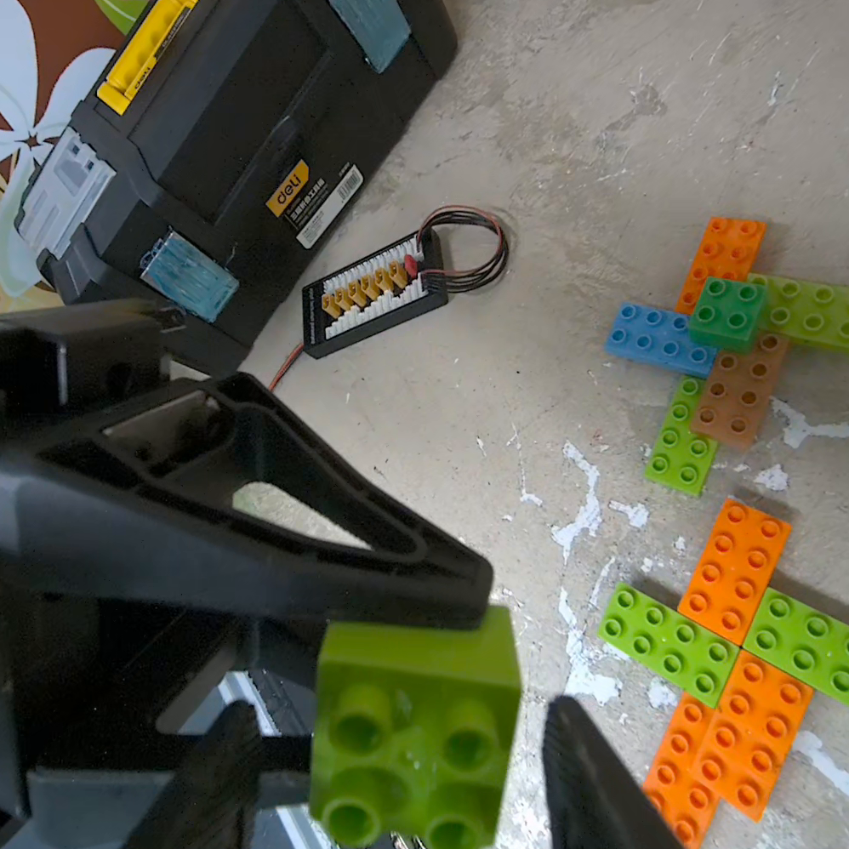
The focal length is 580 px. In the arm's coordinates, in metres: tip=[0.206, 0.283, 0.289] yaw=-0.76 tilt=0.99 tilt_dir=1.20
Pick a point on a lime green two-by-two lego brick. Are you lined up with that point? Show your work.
Lime green two-by-two lego brick: at (413, 736)
Where the gripper would land, going straight down: (398, 730)
Error right in the picture ≈ 0.006 m
Error up in the picture ≈ 0.000 m
Picture right, in the arm's axes = (cos(yaw), sin(yaw)) = (cos(-0.76), sin(-0.76)) = (0.725, -0.689)
Picture up, in the arm's axes = (-sin(yaw), cos(yaw)) = (0.689, 0.725)
Move = error right × picture right + error up × picture up = 0.006 × (0.725, -0.689) + 0.000 × (0.689, 0.725) = (0.004, -0.004) m
New position = tip + move = (0.206, 0.283) + (0.004, -0.004) = (0.210, 0.279) m
Length of the move = √(0.004² + (-0.004)²) = 0.006 m
Lined up (within 0.02 m)? 0.006 < 0.02, so yes
